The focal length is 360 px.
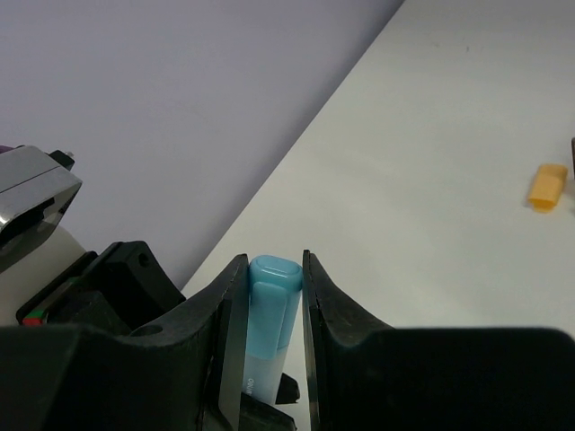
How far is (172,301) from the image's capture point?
184mm

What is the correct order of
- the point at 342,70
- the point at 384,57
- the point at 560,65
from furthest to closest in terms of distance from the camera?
the point at 342,70 > the point at 384,57 > the point at 560,65

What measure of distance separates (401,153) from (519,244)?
0.185m

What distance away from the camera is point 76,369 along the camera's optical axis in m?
0.034

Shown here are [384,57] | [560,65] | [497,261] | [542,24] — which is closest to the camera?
[497,261]

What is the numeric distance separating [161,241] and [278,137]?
264mm

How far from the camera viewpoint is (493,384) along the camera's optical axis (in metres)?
0.031

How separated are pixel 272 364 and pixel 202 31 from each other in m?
0.463

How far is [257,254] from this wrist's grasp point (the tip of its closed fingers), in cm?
39.1

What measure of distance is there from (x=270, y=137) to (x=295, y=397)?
481 mm

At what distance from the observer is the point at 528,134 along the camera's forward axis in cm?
37.5

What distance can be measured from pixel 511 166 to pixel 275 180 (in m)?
0.339

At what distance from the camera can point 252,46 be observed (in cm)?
52.5

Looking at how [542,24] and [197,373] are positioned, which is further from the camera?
[542,24]

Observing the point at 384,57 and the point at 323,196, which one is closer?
the point at 323,196

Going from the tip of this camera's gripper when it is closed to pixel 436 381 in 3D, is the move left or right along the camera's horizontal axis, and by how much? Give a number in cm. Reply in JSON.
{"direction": "right", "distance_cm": 1.8}

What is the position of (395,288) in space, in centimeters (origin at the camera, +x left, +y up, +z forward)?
(-11.5, -7.7, 38.4)

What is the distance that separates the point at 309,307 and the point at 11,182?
0.109 metres

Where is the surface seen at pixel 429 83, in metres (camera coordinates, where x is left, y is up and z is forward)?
(-0.196, 0.188, 0.491)

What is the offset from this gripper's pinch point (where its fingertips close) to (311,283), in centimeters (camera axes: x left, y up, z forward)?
(-1.2, -0.1, -3.9)

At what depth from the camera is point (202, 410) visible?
7.0 centimetres

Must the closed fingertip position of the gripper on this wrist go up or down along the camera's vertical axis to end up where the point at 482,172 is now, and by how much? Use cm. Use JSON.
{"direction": "up", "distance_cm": 6.9}

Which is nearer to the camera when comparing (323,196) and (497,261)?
(497,261)

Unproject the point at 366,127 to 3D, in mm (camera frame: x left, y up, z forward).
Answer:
(-113, 133, 523)

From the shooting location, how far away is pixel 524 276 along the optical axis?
318mm

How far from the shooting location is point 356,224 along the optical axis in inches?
17.86

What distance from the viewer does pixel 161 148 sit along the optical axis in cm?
51.8
